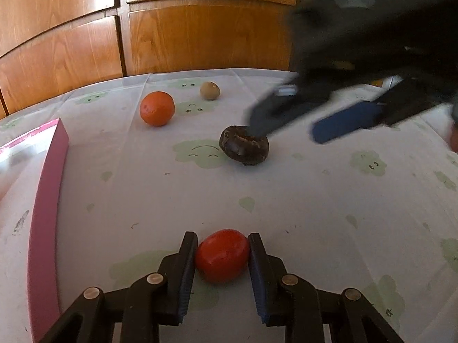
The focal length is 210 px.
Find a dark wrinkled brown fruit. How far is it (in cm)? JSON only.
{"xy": [250, 151], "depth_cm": 16.1}
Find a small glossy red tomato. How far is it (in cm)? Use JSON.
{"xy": [221, 256], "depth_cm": 9.8}
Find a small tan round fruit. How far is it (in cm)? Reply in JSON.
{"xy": [210, 92], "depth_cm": 26.3}
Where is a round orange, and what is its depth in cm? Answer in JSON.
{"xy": [158, 105], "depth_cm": 20.2}
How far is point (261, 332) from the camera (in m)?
0.085
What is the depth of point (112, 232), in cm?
12.3
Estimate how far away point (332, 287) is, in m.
0.101
